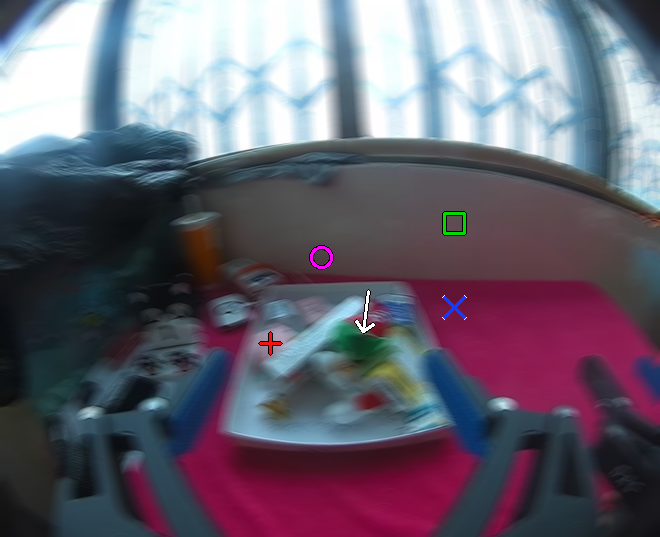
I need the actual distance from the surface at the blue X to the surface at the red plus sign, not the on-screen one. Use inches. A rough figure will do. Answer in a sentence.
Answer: The surface at the blue X and the surface at the red plus sign sit about 14 inches from each other.
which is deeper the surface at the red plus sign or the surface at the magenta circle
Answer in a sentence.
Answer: Of the surface at the red plus sign and the surface at the magenta circle, the one farther from the camera is the surface at the magenta circle.
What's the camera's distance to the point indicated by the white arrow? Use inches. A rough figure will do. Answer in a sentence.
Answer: Measured from the camera, the point indicated by the white arrow is 10 inches away.
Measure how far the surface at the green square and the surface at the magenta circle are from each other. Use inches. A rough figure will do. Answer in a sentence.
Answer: The vector from the surface at the green square to the surface at the magenta circle has a length of 12 inches.
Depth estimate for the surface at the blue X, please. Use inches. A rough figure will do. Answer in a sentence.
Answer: The distance between the lens and the surface at the blue X is 18 inches.
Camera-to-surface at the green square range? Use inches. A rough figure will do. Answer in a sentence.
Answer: The distance from the camera to the surface at the green square comes out to 19 inches.
